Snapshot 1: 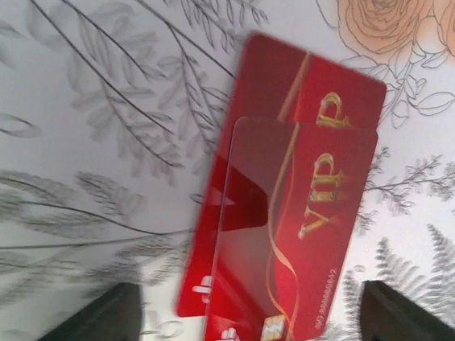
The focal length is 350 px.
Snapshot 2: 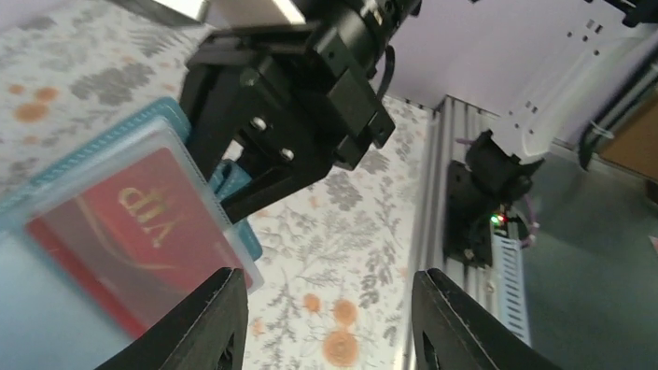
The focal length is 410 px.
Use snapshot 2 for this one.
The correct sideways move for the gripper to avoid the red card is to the right.
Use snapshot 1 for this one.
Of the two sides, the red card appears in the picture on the right.
